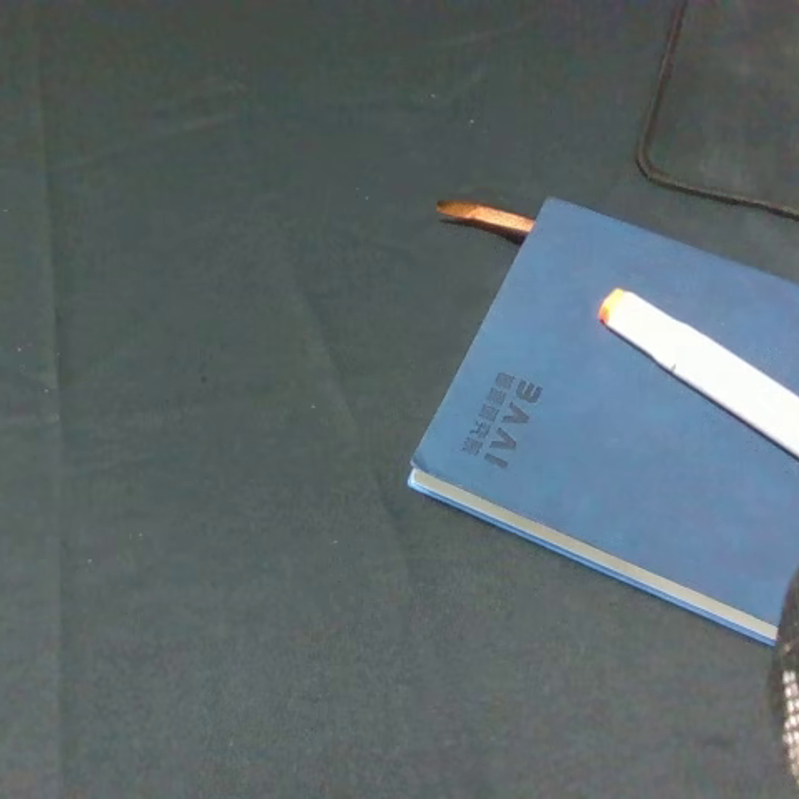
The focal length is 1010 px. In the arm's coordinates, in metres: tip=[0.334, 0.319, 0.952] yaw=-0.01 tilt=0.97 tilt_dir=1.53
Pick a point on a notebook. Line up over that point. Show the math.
Notebook: at (603, 468)
Spot straight below the gripper: below the picture
Offset right in the picture ~ 0.116 m
Offset up in the picture ~ 0.139 m
Picture right, in the arm's axes = (cos(yaw), sin(yaw)) = (cos(-0.01), sin(-0.01)) = (1.000, -0.010)
Picture up, in the arm's axes = (-sin(yaw), cos(yaw)) = (0.010, 1.000)
Move = offset right * picture right + offset up * picture up = 0.116 * (1.000, -0.010) + 0.139 * (0.010, 1.000) = (0.117, 0.138) m
New position = tip + move = (0.334, 0.319) + (0.117, 0.138) = (0.451, 0.457) m
Length of the move = sqrt(0.117**2 + 0.138**2) = 0.181 m
Lined up before the move (within 0.02 m)? 0.181 >= 0.02, so no
